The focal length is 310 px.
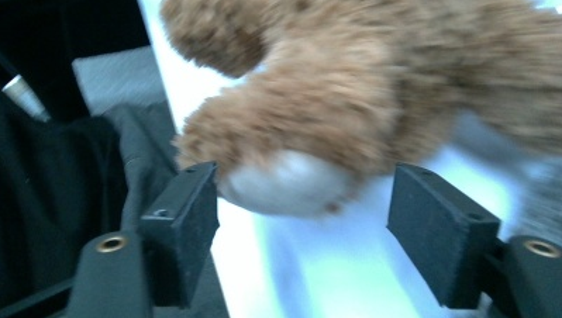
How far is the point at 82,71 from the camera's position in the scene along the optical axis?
1543mm

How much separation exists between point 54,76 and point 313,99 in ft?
1.718

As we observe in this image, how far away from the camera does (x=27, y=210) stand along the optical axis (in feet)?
0.752

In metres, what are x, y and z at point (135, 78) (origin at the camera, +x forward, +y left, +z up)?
(1.462, 0.701, 0.392)

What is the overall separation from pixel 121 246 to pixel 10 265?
208 mm

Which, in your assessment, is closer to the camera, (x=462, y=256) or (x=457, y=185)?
(x=462, y=256)

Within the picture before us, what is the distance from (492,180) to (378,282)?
0.097 m

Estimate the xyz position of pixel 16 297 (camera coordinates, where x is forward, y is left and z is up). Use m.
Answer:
(0.195, 0.173, -0.091)

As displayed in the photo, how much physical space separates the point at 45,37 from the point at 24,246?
34.7 centimetres

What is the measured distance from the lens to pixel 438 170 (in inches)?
7.66

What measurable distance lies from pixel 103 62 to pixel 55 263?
165.2 centimetres

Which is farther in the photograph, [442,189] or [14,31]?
[14,31]

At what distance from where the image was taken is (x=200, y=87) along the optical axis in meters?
0.276

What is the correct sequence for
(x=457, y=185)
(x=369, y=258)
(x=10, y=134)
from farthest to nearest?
(x=10, y=134)
(x=457, y=185)
(x=369, y=258)

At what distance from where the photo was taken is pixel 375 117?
9.5 centimetres

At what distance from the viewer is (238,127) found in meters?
0.097

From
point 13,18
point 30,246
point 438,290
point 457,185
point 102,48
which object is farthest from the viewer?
point 102,48

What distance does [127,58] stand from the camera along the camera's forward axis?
1.570 m

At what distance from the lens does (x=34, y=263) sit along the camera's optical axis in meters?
0.214

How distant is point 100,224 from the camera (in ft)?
0.894

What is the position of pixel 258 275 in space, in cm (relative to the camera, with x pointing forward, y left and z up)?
(16.6, 1.2, -6.3)

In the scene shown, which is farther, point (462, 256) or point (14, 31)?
point (14, 31)
